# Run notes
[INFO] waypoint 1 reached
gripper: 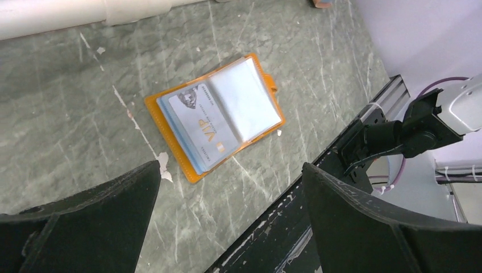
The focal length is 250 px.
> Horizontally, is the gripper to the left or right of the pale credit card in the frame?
right
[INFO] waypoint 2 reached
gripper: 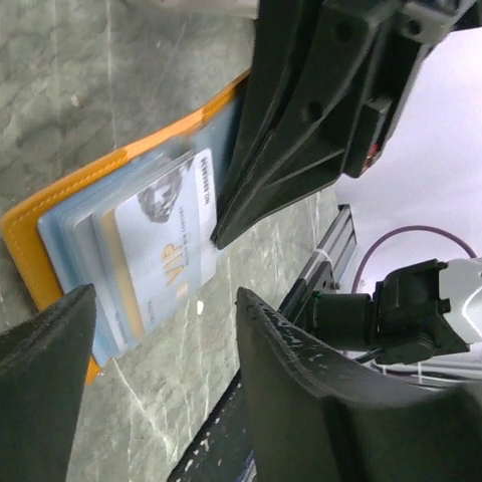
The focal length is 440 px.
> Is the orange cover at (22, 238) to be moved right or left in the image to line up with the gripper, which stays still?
right
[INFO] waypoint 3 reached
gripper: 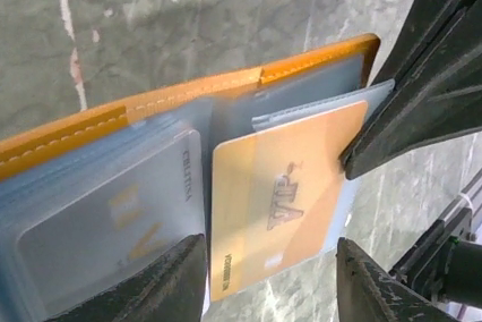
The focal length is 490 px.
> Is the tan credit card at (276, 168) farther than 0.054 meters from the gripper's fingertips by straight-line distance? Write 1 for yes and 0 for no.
0
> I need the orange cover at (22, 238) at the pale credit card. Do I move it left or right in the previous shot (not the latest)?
right
